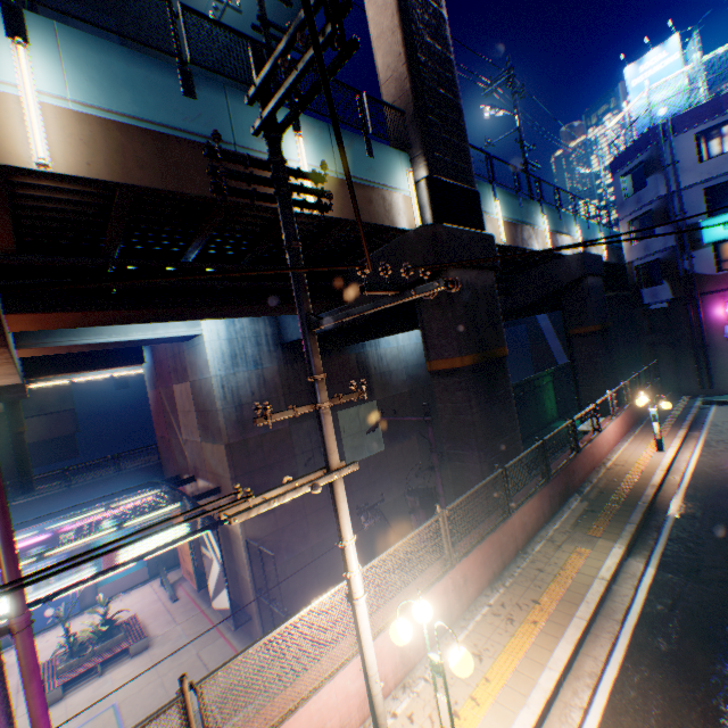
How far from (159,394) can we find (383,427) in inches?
551

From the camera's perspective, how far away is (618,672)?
19.5 feet

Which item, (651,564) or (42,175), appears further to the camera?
(651,564)

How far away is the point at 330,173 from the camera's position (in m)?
9.54

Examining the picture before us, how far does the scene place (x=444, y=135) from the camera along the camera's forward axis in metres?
12.2

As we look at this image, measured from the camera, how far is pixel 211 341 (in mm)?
15750

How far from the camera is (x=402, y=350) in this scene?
23859mm

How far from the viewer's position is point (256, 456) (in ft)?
54.3

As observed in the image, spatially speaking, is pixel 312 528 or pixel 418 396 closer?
pixel 312 528

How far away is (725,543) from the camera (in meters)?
8.57

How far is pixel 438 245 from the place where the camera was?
11.1 meters

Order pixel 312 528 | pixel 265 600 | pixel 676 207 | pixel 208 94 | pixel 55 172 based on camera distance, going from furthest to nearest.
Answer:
pixel 676 207
pixel 312 528
pixel 265 600
pixel 208 94
pixel 55 172

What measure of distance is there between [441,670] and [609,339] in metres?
23.2

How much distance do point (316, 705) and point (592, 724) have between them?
3.99m

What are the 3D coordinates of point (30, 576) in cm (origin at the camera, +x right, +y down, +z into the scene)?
(-281, 179, 307)

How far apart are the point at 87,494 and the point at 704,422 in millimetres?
33193

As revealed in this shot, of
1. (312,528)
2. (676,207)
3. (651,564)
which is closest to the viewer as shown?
(651,564)

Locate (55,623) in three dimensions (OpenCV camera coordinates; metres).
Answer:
(-17.17, 14.45, 20.23)

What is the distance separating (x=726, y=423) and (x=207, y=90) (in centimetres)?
2296

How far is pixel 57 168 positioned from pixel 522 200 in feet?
58.4

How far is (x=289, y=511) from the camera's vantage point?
56.9 ft

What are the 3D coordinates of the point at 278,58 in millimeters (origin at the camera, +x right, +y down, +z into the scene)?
(-1024, -3641, 4340)

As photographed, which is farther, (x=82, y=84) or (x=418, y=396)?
(x=418, y=396)
